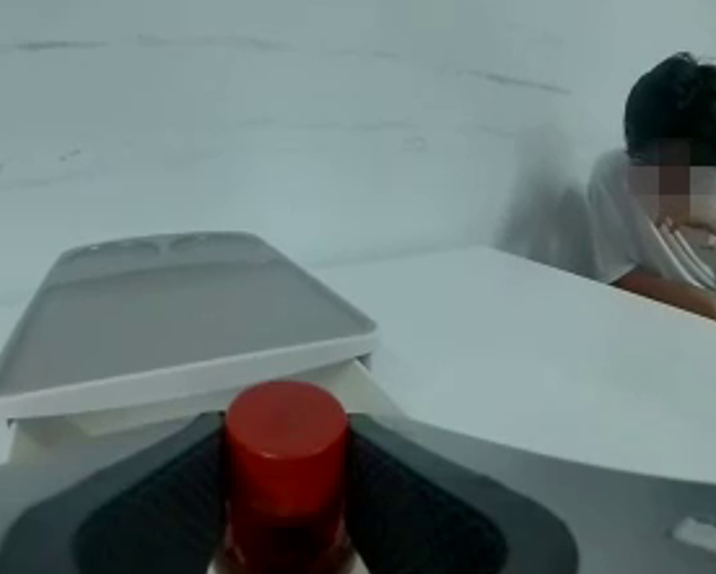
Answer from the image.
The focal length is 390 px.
- Point to the bottle, then give the depth in cm.
- column 284, row 551, 9.4 cm
- What's the straight distance from the spot at pixel column 444, row 377 over to the spot at pixel column 167, row 396 (cm)?
- approximately 22.6 cm
- I'd like the distance from the camera to the box at column 138, row 406. Answer in cm.
- approximately 15.4 cm
- Give the depth of the spot at pixel column 393, row 63 relative to the camera. Answer in cm.
- approximately 53.0 cm
